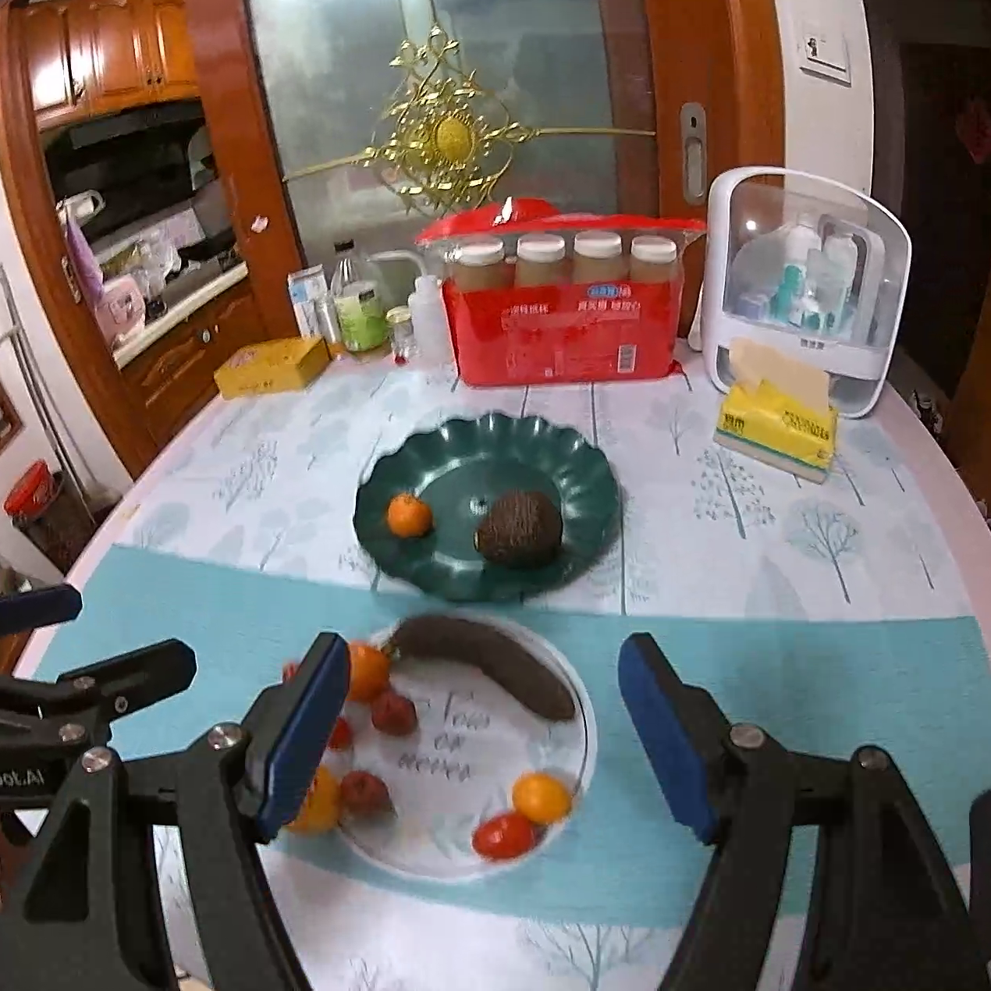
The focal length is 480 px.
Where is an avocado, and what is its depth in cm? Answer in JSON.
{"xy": [519, 534], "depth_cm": 35.8}
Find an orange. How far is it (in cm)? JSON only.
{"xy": [367, 661], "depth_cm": 31.0}
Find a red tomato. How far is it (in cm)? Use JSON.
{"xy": [502, 837], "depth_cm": 22.4}
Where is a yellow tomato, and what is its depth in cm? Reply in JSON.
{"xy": [541, 795], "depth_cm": 24.1}
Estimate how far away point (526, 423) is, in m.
0.51
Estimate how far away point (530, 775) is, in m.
0.26
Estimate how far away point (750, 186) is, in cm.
38.3
